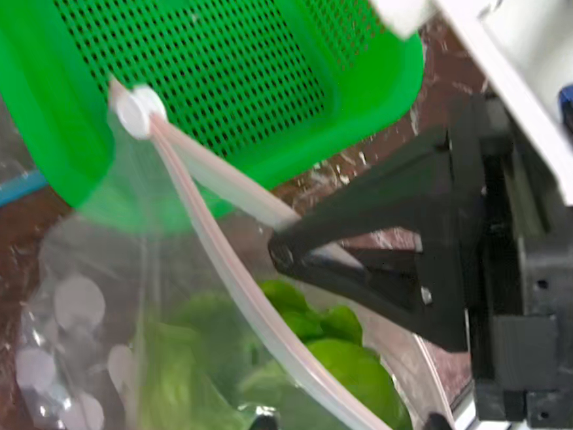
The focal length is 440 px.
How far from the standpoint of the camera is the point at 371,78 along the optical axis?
0.358 metres

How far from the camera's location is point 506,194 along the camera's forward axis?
119 millimetres

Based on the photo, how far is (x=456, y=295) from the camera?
0.139m

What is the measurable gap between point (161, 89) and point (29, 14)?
0.095 m

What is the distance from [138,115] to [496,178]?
0.410ft

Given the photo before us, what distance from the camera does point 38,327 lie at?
31.9 cm

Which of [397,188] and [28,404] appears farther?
[28,404]

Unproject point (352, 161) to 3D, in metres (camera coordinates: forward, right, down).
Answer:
(0.400, 0.063, -0.047)

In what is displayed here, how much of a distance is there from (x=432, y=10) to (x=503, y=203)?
0.058 m

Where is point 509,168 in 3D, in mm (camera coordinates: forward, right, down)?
(127, 69, -14)

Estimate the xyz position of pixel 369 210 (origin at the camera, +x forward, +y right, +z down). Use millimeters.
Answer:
(142, 28, -2)

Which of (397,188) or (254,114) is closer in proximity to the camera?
(397,188)

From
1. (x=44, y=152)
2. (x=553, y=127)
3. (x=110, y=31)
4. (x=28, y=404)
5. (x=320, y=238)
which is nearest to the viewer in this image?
(x=553, y=127)

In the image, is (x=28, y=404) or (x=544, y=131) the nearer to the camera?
(x=544, y=131)

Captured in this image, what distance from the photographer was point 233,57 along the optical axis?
387mm

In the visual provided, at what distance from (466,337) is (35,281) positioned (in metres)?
0.291

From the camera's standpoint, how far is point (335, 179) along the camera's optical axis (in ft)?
1.289

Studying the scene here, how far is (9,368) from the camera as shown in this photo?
0.317m

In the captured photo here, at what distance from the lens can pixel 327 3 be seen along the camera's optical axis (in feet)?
1.241

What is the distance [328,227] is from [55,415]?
0.253 m

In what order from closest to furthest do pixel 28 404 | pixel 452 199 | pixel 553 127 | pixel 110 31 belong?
pixel 553 127 < pixel 452 199 < pixel 28 404 < pixel 110 31

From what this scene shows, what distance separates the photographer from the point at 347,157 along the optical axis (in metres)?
0.399
